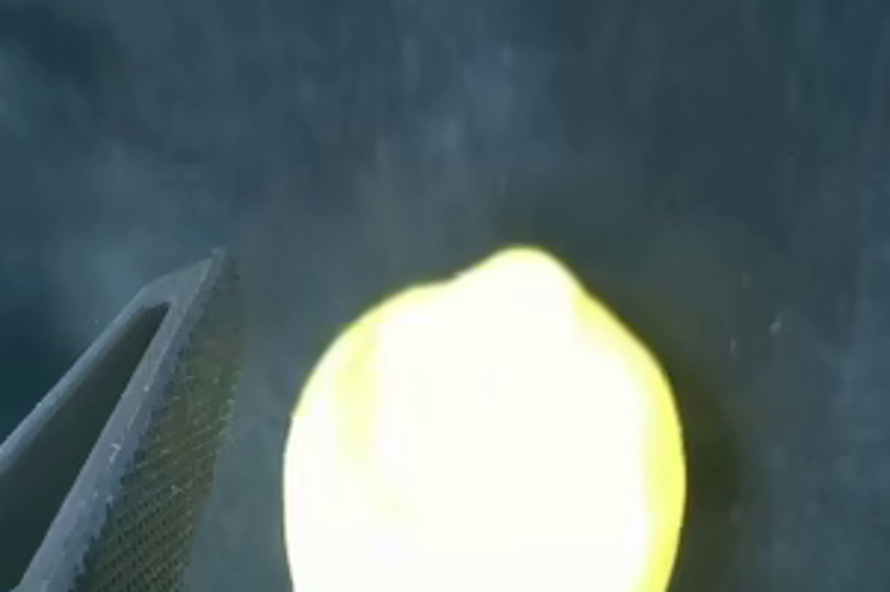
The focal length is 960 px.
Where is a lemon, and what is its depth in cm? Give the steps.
Pixel: (486, 513)
Edges: (285, 501), (684, 501)
Apparent size = 684 - 285 = 399 px
Physical size ≈ 6.0 cm
Depth = focal length · physical size / apparent size = 960 · 6.0 / 399 = 14.4 cm
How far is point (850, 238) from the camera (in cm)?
16.9
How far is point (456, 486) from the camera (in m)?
0.139
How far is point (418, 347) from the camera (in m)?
0.141
